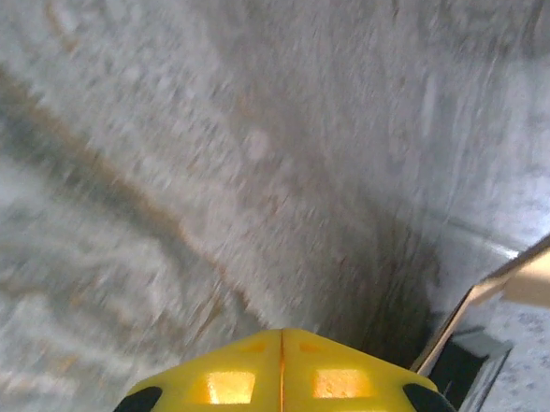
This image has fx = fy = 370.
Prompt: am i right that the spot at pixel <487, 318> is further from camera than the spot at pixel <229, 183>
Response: Yes

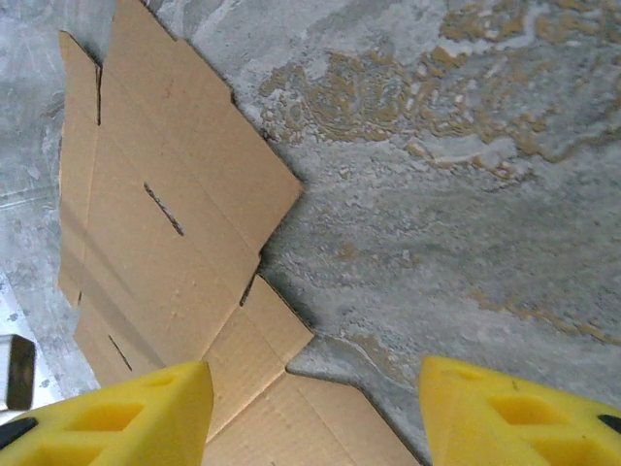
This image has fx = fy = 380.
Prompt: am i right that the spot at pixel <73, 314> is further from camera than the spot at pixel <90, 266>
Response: Yes

